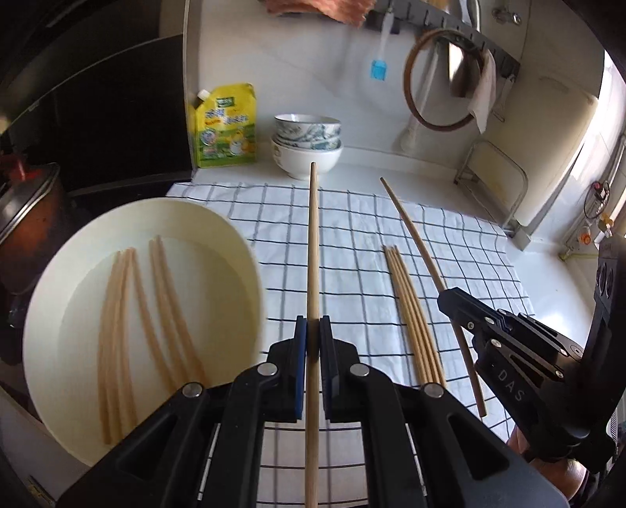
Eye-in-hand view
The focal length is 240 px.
Input: Is the distance from the camera to the checked cloth near <352, 251> smaller than the distance from the camera to the cream basin near <242, 251>? True or false?
Output: False
Input: Please report the distance between the lens and the yellow pouch near <226, 125>. Give it in centimetres.
Output: 41.7
Input: Which would the camera see as farther away: the spot at <373, 189> or the back stand bowls near <307, 152>?
Output: spot at <373, 189>
Input: How far back from the lens is the spot at <311, 93>, in centimetres?
Output: 41.1
Input: Give an estimate of the distance between the checked cloth near <352, 251> and the cream basin near <242, 251>. Give it in centimetres.
Output: 16.8
Input: Report the depth value at the spot at <484, 229>. Give it in centimetres.
Output: 40.2
